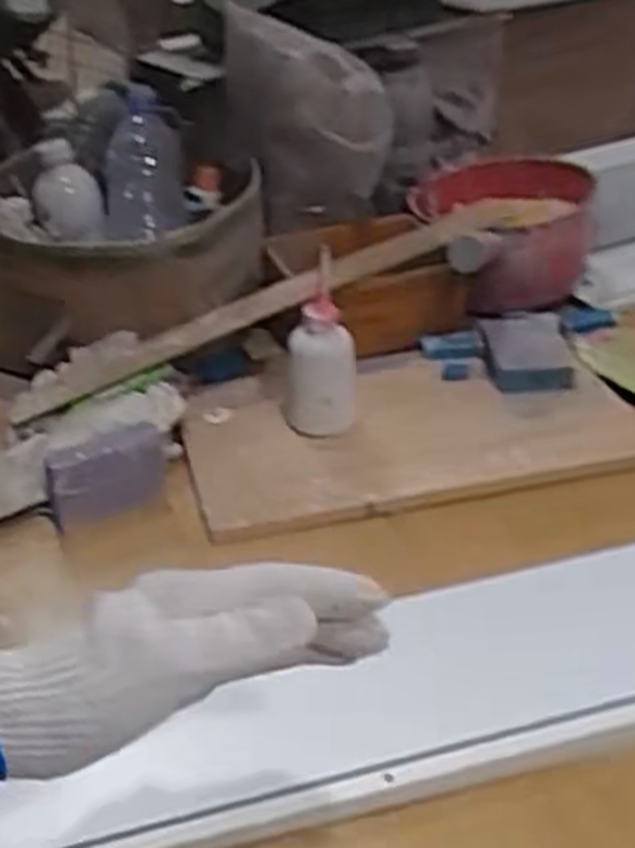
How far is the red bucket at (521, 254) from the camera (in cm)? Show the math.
Endpoints: (408, 206), (591, 206)
Actual span ≈ 20.5 cm
Span in pixels = 591 - 408 = 183 px
Focal length ≈ 990 px
Distance = focal length × actual span / span in pixels = 990 × 20.5 / 183 = 110.9 cm
